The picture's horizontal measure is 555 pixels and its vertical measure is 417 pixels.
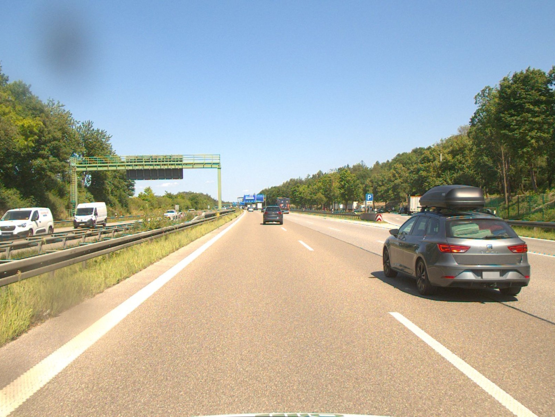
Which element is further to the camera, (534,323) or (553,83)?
(553,83)

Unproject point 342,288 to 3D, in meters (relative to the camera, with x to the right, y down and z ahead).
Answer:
(1.32, 1.55, 11.39)

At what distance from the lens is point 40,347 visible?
6.38m

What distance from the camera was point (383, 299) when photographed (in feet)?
32.6

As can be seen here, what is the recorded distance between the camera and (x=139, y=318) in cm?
807

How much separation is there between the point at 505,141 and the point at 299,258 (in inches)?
1698

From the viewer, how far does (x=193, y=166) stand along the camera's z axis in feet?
259

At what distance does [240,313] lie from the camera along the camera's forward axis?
860 cm

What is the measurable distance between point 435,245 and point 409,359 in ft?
12.7

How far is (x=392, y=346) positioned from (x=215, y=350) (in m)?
2.06

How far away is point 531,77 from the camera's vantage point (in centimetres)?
5167

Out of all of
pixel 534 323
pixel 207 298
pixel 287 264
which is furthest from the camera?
pixel 287 264

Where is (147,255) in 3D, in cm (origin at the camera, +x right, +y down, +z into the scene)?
(-355, 123, 1532)

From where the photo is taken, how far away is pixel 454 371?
18.1 feet

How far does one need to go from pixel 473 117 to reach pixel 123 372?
7134 centimetres

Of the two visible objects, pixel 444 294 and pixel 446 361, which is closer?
pixel 446 361

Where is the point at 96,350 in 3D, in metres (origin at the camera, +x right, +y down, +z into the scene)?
(-2.03, 1.51, 6.24)

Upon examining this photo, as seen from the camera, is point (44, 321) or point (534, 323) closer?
point (44, 321)

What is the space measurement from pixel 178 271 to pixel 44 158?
60.0 meters

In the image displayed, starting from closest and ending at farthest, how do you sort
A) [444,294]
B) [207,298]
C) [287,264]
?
[444,294]
[207,298]
[287,264]

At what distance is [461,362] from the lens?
19.4 feet

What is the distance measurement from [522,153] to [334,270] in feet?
146

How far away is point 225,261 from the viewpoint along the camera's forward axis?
659 inches
